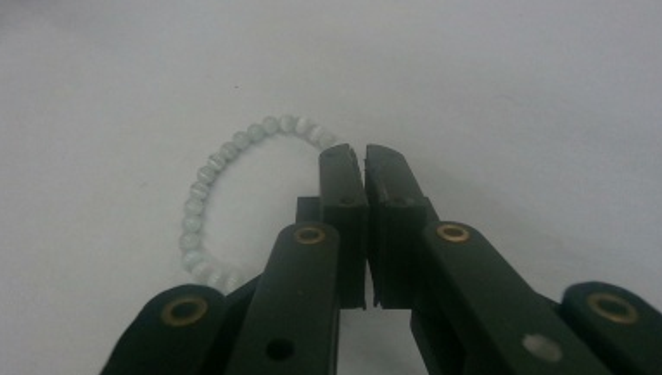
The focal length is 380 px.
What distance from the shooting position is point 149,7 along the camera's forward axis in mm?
161

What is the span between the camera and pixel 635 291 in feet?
0.366

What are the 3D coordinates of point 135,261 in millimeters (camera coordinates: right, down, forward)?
(-61, 23, 118)

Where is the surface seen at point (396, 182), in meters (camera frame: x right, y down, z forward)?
(0.015, -0.001, 0.088)

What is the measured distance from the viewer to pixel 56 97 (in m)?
0.143

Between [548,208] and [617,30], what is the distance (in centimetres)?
8.9

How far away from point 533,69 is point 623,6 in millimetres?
56

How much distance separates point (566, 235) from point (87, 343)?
148 millimetres

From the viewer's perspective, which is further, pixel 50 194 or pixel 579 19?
pixel 579 19

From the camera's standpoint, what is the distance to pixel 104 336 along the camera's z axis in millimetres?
110

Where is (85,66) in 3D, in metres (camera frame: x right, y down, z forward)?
(-0.099, -0.049, 0.149)

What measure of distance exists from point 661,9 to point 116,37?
0.227 m

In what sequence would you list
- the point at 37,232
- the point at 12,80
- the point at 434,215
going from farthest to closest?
the point at 12,80
the point at 37,232
the point at 434,215

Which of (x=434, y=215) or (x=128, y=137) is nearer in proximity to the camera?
(x=434, y=215)

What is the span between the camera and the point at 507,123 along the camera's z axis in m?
0.134

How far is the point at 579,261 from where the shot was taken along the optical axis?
0.377 feet

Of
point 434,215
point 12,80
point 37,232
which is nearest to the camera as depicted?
point 434,215

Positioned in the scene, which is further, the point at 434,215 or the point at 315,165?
the point at 315,165

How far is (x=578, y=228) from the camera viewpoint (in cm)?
11.9

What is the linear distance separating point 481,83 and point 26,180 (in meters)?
0.167

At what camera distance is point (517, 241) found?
0.118 meters

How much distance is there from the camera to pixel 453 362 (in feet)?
0.215

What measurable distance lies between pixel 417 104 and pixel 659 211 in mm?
85
